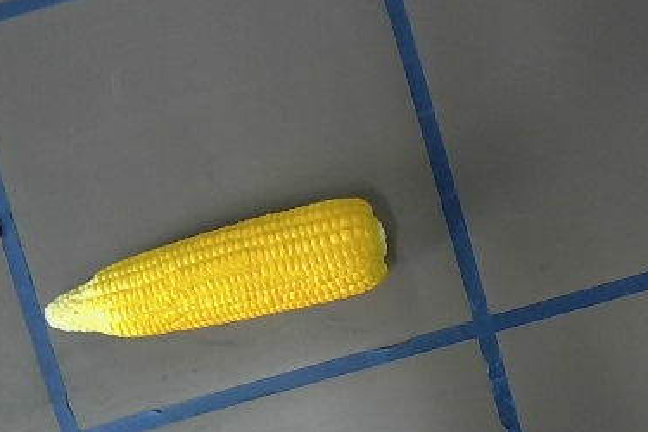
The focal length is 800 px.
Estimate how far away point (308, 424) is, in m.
0.449
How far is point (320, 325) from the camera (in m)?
0.446
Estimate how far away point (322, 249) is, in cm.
39.8
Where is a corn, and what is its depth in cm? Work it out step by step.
Location: (313, 254)
Edges: (45, 315), (384, 238)
Size in pixels = sqrt((384 - 45)^2 + (315 - 238)^2) = 348 px
Actual size ≈ 18.6 cm
Distance = focal length * actual size / size in pixels = 800 * 18.6 / 348 = 42.8 cm
